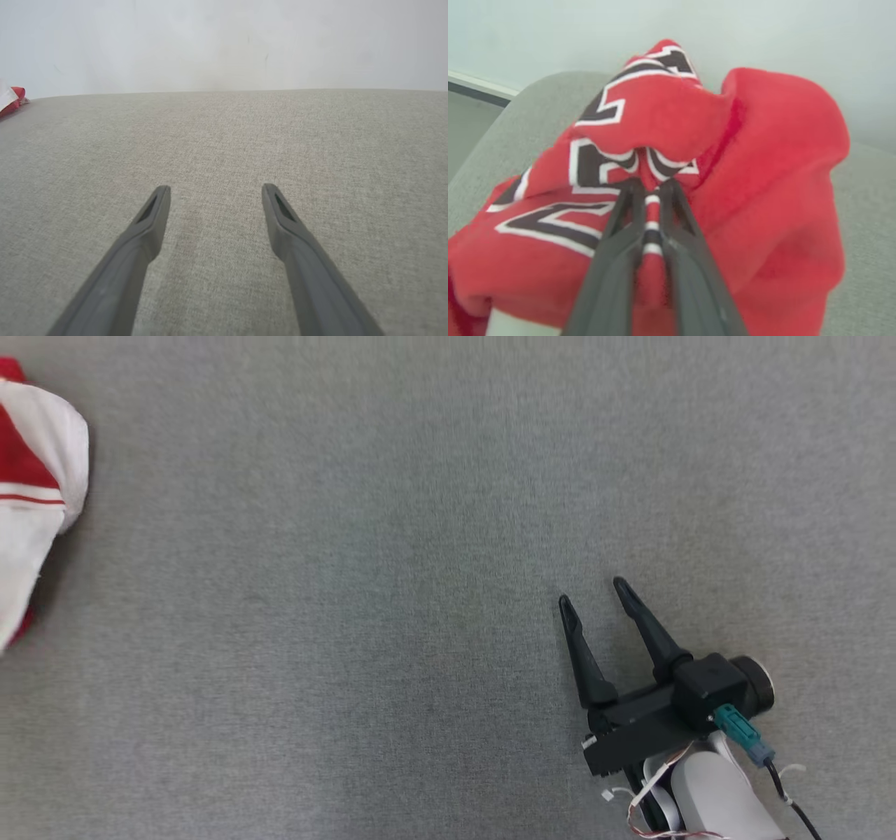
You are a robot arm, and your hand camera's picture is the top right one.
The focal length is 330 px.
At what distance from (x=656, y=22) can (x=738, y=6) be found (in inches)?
4.09

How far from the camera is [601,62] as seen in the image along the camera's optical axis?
0.492 metres

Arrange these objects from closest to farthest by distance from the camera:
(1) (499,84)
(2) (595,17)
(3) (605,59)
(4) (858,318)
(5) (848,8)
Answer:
1. (4) (858,318)
2. (5) (848,8)
3. (2) (595,17)
4. (3) (605,59)
5. (1) (499,84)

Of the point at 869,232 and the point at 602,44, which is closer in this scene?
the point at 869,232

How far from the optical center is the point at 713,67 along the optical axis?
451 mm

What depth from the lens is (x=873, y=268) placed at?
0.270 metres

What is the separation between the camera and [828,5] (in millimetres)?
354

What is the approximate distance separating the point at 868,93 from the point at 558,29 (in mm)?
429

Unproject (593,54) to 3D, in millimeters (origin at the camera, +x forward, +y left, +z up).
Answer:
(482, 118, 174)

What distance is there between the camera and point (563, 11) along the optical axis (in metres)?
0.432

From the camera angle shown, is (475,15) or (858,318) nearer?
(858,318)

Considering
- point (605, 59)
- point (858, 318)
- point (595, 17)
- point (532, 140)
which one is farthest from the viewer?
point (605, 59)

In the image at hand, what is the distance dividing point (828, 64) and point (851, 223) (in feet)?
0.700

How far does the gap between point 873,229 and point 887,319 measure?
0.073 metres

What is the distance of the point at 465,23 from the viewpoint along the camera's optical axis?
0.493 meters

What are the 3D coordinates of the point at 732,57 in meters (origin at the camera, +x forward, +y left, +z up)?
(0.432, -0.079, 0.146)

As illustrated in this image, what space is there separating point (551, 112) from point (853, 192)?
28.3cm

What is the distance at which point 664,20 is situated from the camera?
41.1cm

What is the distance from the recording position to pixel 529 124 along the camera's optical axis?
0.281m

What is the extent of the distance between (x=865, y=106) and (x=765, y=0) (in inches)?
7.90

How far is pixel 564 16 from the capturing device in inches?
17.22

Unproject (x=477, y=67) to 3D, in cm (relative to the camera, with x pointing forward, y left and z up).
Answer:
(57.6, 36.7, 19.1)

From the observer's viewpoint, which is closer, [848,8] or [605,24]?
[848,8]
